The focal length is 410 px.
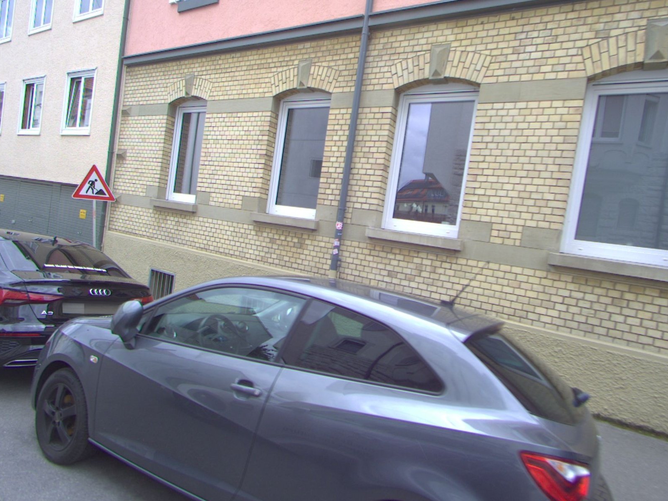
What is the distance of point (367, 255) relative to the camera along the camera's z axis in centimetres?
583

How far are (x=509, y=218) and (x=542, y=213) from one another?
14.3 inches

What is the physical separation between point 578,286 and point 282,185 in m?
4.99

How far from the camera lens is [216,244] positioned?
7633 millimetres

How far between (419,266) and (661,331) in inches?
104

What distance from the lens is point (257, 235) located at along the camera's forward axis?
7040 mm

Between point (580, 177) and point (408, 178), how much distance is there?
6.80 metres

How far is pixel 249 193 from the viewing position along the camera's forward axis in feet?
23.6

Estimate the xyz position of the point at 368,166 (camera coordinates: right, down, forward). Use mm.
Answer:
(489, -1158, 5924)

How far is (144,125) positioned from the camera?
9.05 metres

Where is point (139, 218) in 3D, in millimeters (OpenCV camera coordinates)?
(-4113, -646, 8956)

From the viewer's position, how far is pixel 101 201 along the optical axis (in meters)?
9.14

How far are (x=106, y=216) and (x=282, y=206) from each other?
453 cm

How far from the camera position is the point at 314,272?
20.8ft

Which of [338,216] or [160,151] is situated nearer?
[338,216]

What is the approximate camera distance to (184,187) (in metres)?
10.6

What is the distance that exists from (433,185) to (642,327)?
24.2 feet

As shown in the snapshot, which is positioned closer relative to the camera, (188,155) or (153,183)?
(153,183)

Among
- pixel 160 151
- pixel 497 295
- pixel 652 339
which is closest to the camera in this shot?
pixel 652 339

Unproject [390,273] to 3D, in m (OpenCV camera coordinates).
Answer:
(0.78, 0.30, 5.63)

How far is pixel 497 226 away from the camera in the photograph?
4876mm

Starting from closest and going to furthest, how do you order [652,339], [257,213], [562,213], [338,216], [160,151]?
[652,339], [562,213], [338,216], [257,213], [160,151]
